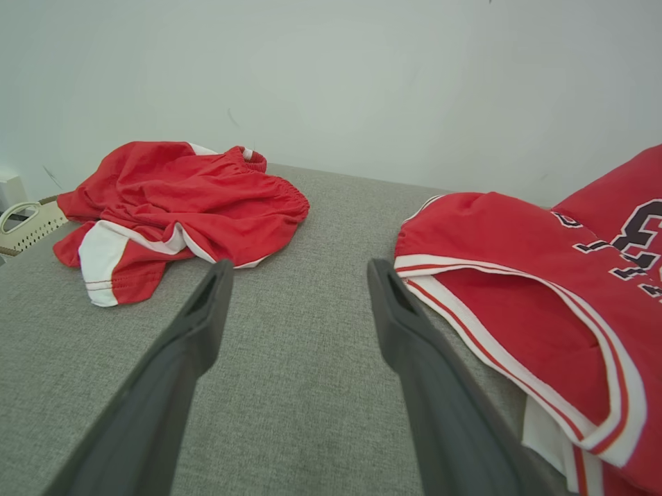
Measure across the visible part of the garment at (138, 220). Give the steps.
True size ≈ 19.2 cm
Edge pixels: (54, 246), (280, 178)
Apparent size = √((280 - 54)² + (246 - 178)²) = 236 px
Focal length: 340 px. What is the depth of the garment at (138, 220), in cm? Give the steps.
Distance from the camera = focal length · true size / apparent size = 340 · 19.2 / 236 = 27.7 cm
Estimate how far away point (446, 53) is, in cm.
50.2
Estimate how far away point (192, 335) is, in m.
0.078
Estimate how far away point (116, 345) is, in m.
0.202
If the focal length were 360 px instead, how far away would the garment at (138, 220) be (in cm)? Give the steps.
Distance from the camera = focal length · true size / apparent size = 360 · 19.2 / 236 = 29.3 cm
